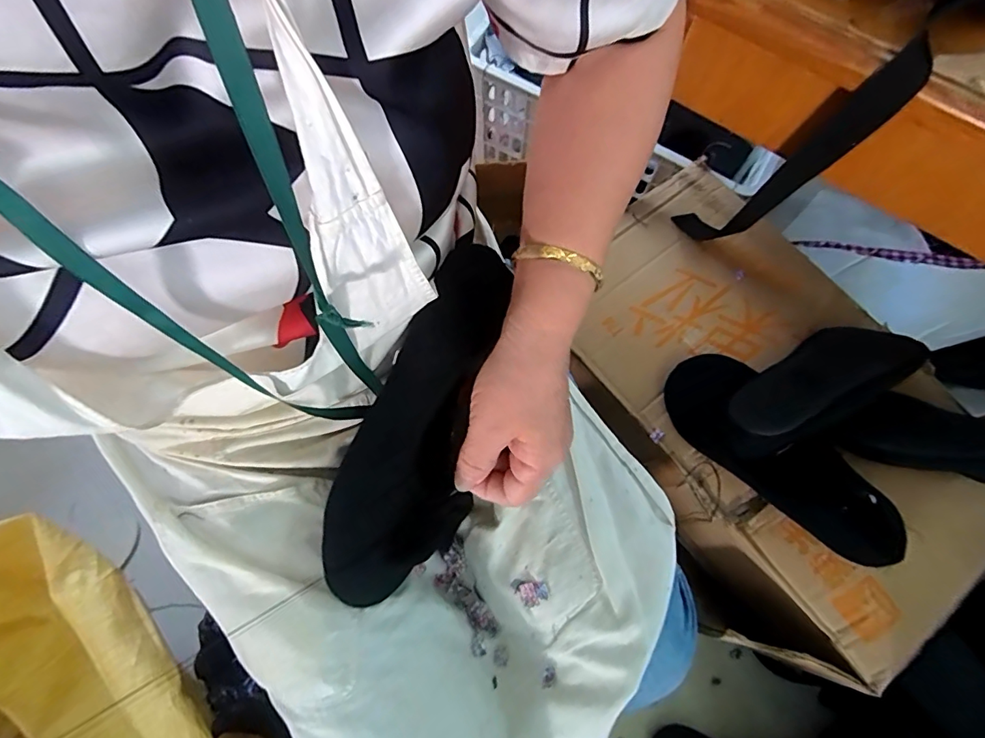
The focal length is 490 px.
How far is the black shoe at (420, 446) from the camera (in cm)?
34.3
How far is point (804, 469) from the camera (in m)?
0.47
